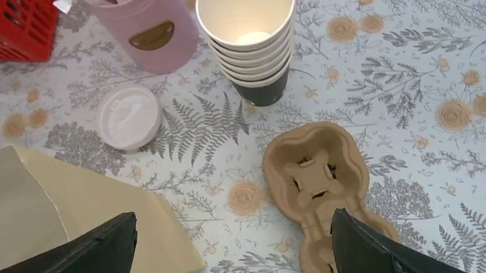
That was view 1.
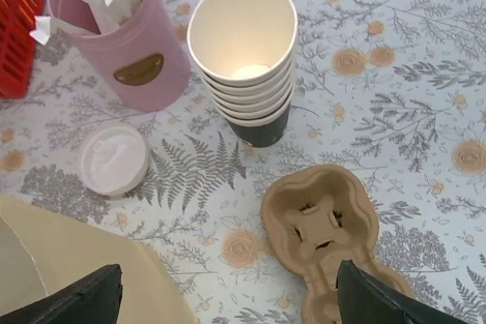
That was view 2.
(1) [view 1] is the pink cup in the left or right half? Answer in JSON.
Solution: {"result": "left"}
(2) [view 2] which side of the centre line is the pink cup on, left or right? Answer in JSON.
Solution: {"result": "left"}
